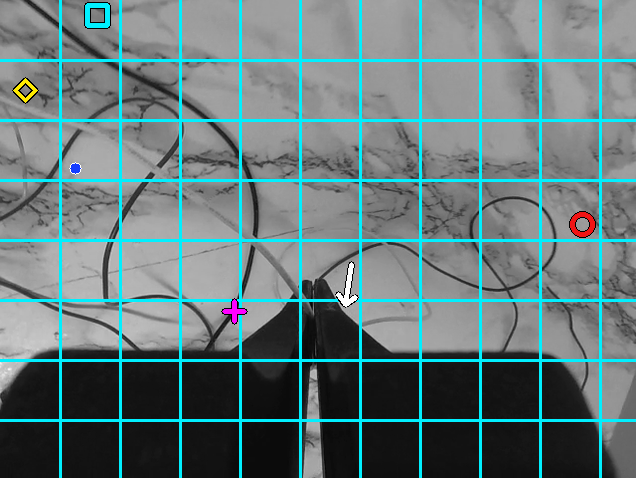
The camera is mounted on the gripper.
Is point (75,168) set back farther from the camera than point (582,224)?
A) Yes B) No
B
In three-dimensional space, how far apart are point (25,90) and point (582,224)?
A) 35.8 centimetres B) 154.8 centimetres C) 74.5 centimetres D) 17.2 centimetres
A
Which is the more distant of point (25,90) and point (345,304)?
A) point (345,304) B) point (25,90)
A
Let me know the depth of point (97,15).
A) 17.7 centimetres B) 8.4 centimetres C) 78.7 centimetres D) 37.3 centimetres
A
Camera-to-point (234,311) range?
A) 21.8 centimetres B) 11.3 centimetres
A
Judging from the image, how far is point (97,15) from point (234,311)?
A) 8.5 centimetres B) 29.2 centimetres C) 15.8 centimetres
C
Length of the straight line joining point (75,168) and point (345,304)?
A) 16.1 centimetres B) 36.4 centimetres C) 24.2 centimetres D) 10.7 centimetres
A
